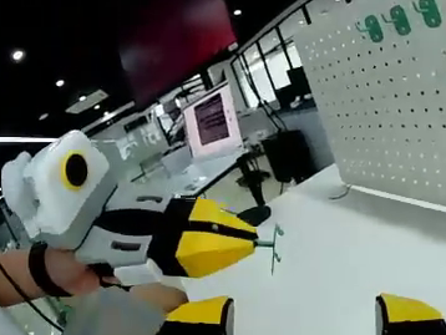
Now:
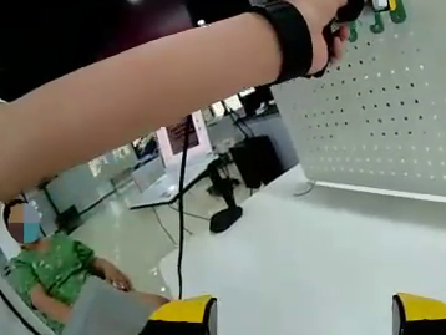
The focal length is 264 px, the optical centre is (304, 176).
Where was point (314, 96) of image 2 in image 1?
[348, 94]
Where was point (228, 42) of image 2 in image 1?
moved
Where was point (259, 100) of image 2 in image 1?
[294, 93]
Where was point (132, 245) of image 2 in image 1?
hidden
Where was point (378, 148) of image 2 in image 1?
[413, 156]
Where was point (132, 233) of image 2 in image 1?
hidden
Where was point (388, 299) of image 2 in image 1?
hidden
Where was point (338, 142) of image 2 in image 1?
[371, 146]
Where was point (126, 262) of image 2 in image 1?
hidden
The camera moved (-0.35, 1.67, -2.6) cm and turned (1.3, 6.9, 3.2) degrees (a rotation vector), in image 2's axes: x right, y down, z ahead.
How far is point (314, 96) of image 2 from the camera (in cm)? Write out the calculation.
In image 1: (348, 94)
Lens distortion: small
Corrected for the turn = (348, 94) rotated by (-1.3, -6.9, -3.2) degrees = (311, 100)
Parallax in y = 100 - 96 = 4 px, too small to triangulate
Depth by eye ~ 50.6 cm
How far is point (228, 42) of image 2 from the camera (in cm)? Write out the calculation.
In image 1: it moved, so can't triangulate
Depth by eye ~ 13.2 cm
